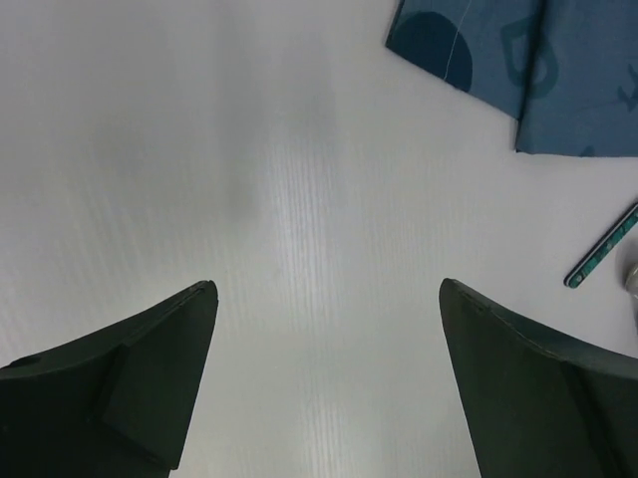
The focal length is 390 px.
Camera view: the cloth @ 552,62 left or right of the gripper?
It's right for the cloth @ 552,62.
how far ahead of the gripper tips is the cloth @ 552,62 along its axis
20.4 cm or so.
